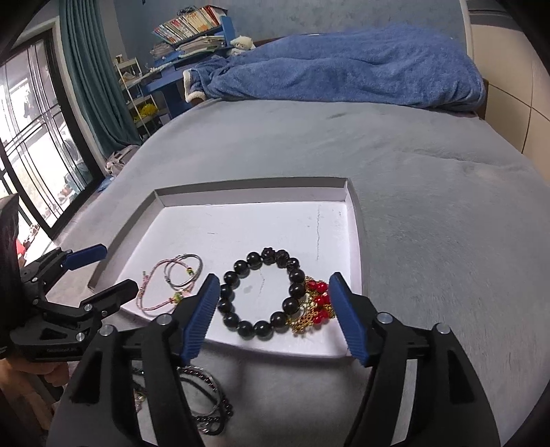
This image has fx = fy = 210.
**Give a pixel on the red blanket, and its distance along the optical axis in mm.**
There isn't a red blanket in this view.

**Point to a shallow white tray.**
(240,224)

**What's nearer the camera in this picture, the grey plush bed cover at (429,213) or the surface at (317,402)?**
the surface at (317,402)

